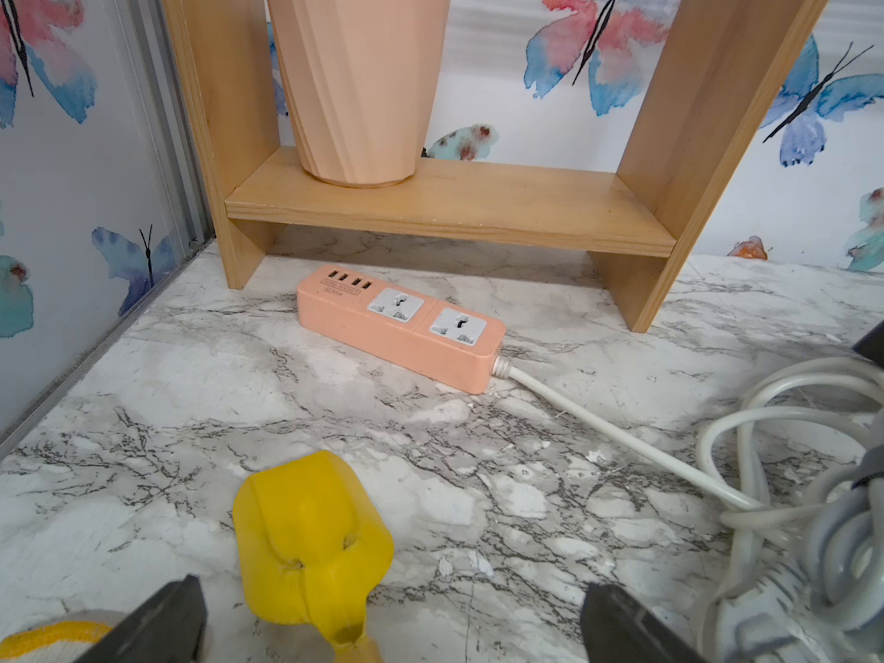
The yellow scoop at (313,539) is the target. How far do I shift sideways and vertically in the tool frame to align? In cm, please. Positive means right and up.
(-3.3, -5.4)
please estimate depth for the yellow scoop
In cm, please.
17.9
